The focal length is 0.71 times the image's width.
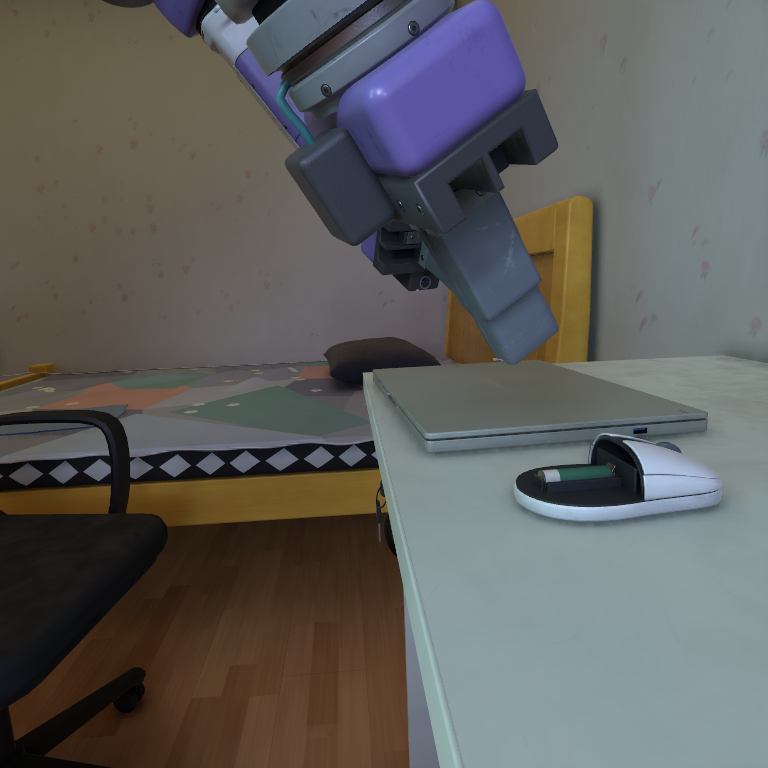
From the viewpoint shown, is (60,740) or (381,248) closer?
(381,248)

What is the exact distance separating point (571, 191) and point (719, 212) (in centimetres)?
62.3

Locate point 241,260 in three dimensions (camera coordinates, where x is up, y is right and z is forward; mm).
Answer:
(633, -730, 2835)

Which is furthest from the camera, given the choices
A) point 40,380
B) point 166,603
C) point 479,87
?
point 40,380

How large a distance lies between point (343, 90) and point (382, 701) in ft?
4.209

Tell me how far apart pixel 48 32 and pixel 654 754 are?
11.228 feet

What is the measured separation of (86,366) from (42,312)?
0.337 metres

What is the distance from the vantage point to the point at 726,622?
218 mm

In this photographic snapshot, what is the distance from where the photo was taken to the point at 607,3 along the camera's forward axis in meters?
1.247

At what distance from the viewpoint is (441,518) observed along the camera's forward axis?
0.325m

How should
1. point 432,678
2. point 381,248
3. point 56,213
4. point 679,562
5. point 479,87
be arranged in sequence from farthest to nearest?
point 56,213 → point 381,248 → point 679,562 → point 432,678 → point 479,87

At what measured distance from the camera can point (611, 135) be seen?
1.258m

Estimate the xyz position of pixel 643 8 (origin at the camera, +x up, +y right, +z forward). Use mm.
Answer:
(750, 518, 1105)

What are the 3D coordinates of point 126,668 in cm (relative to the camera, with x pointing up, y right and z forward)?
(-68.5, -62.0, 133.2)

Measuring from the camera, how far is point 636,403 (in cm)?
51.7

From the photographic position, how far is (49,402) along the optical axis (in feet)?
6.563

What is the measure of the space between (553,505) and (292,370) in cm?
223.4

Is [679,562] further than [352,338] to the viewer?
No

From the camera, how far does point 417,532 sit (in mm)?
308

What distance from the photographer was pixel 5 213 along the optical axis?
2.714m

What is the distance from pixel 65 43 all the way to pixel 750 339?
3.112 m

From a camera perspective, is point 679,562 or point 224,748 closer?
point 679,562

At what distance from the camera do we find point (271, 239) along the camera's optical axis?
2.827 meters
